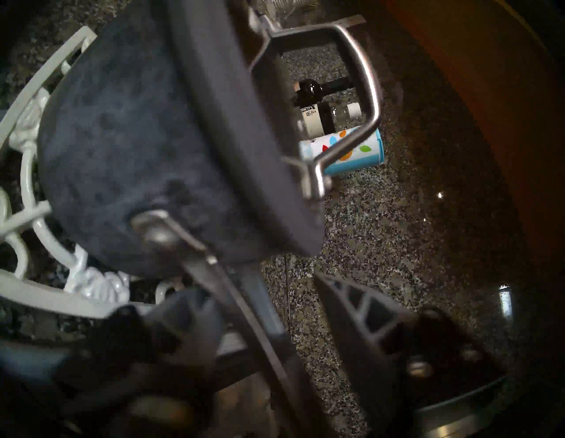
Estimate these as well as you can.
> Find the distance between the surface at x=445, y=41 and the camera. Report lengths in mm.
370 millimeters
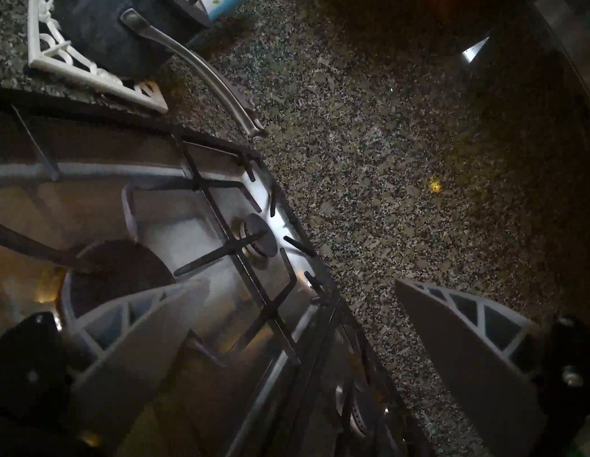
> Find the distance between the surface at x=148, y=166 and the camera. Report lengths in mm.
235 millimeters
